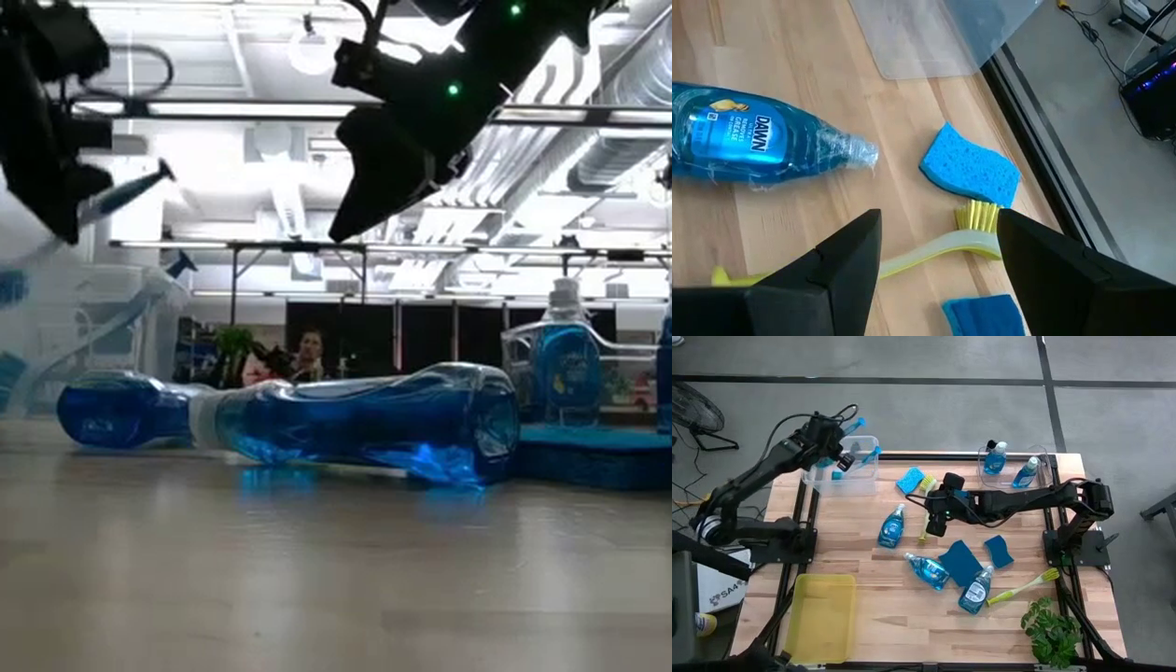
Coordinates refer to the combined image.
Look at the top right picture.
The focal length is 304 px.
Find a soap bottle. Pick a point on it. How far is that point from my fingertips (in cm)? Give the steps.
Where the fingertips would meet: pixel (945, 220), depth: about 10.9 cm
Soap bottle: pixel (734, 135), depth: about 21.5 cm
Ahead = object depth - fingertip depth = 21.5 - 10.9 = 10.6 cm
Right of the fingertips: about -14.1 cm
Down from the fingertips: about -4.2 cm
Total distance = sqrt(ahead^2 + right^2 + down^2) = sqrt(10.6^2 + (-14.1)^2 + (-4.2)^2) = 18.1 cm
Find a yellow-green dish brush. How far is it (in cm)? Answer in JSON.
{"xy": [924, 252], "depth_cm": 25.8}
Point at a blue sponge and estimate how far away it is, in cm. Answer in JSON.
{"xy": [971, 173], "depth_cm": 31.8}
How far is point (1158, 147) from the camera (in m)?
2.336
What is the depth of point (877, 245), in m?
0.097
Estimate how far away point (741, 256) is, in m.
0.219
